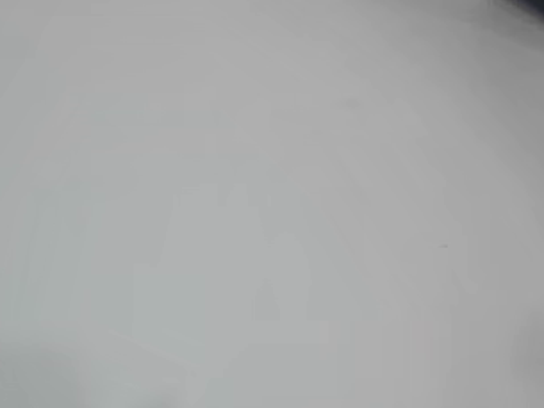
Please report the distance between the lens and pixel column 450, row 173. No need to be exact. ~43 centimetres.
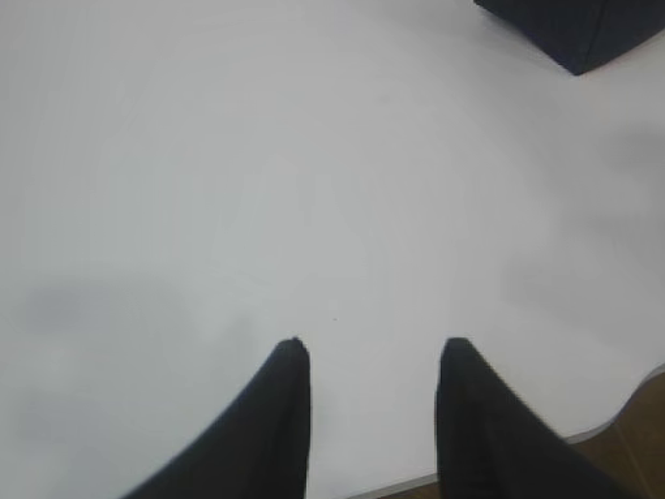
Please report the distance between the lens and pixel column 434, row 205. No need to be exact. ~40 centimetres.
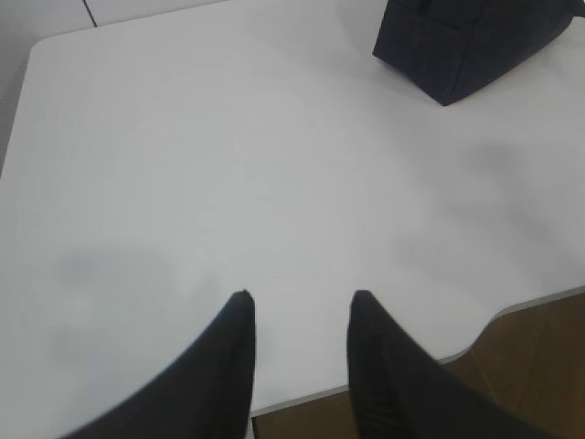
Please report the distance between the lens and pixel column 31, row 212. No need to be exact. ~43 centimetres.
